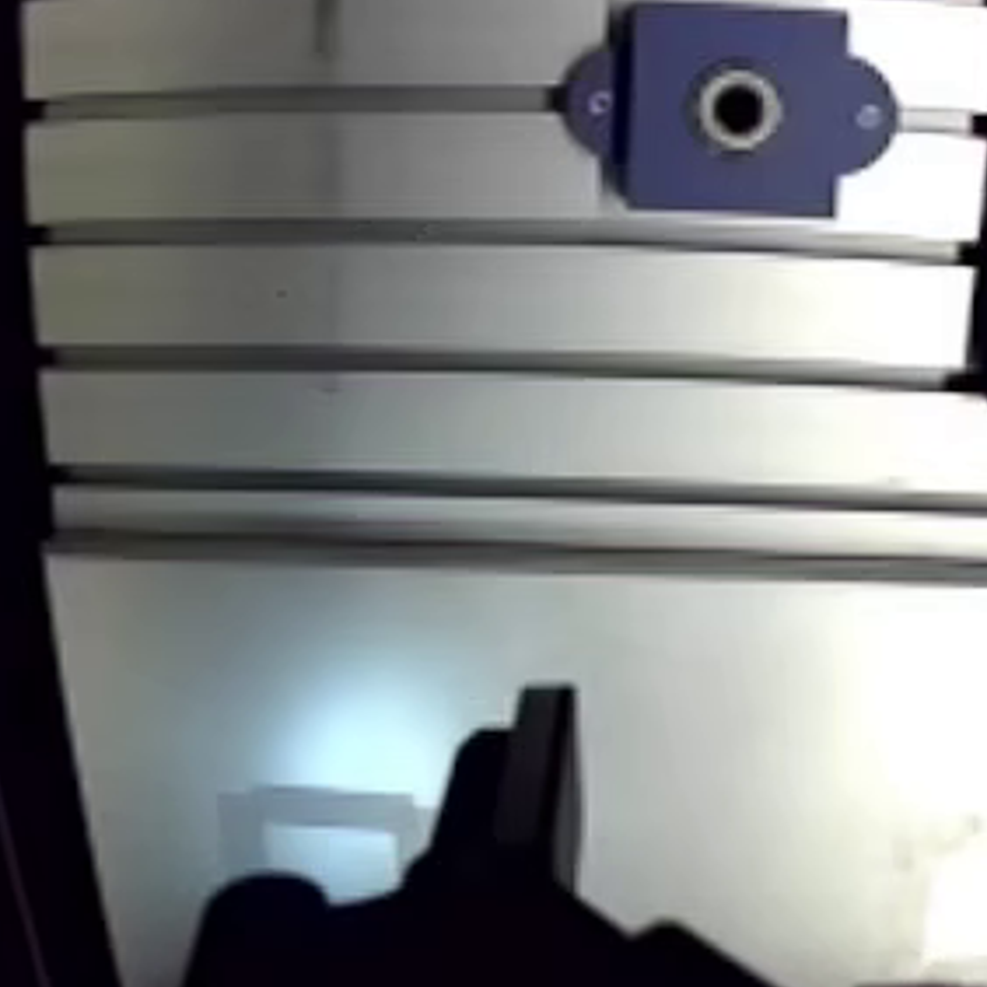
**If the photo were mistakenly rotated 180 degrees and then flipped top-to-bottom, which side of centre would the blue-grey housing be on, right or left?**
Left

**Would the blue-grey housing sit on the left once the photo is rotated through 180 degrees?**
Yes

